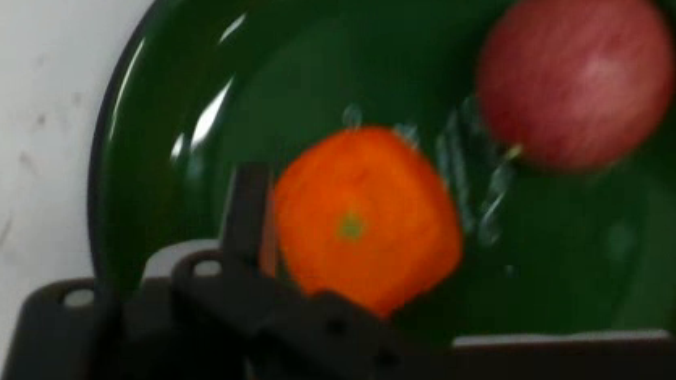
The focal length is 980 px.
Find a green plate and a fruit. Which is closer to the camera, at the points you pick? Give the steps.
Green plate: pixel (346, 5), depth ≈ 35.3 cm
Fruit: pixel (576, 67), depth ≈ 28.3 cm
Compare the depths: 28.3 < 35.3
Answer: fruit
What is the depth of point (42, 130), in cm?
36.5
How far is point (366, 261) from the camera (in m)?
0.291
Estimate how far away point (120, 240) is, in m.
0.333
